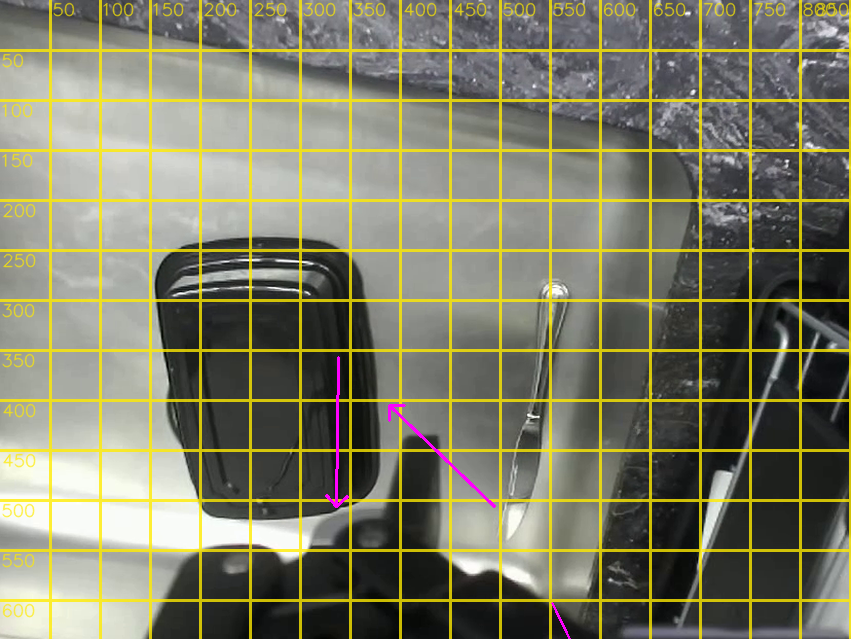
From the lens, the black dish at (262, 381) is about 55.2cm away.
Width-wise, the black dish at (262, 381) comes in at 14.9cm.
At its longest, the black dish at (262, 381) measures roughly 22.0cm.
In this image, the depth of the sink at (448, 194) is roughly 53.0cm.
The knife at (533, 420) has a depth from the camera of 60.6cm.
